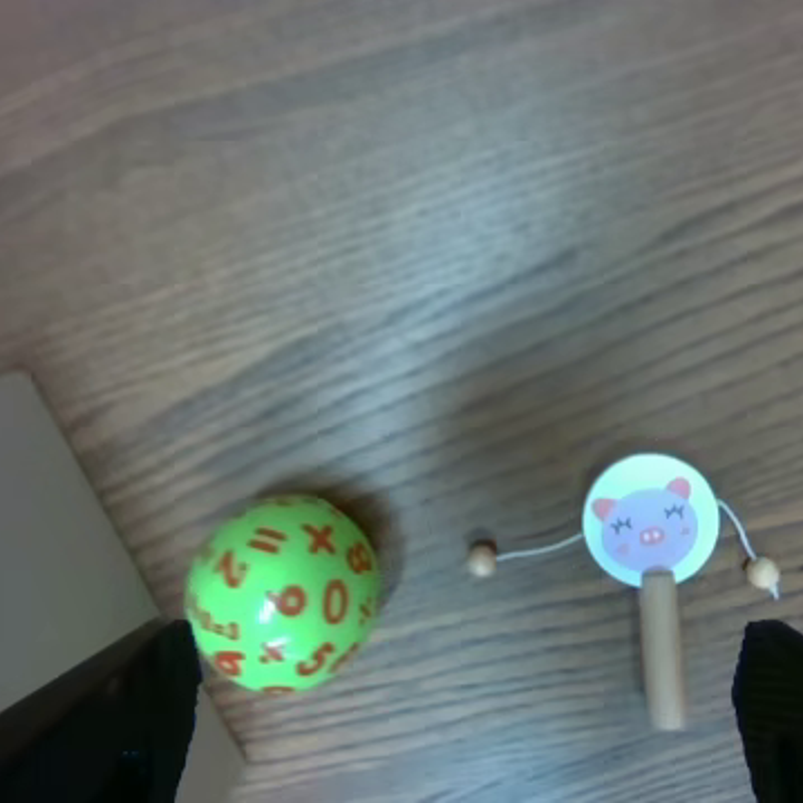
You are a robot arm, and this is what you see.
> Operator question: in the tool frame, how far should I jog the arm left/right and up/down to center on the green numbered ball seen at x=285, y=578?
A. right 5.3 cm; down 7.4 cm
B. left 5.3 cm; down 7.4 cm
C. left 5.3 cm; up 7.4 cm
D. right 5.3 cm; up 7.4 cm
B
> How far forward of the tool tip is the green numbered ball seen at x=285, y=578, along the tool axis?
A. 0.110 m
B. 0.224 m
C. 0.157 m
A
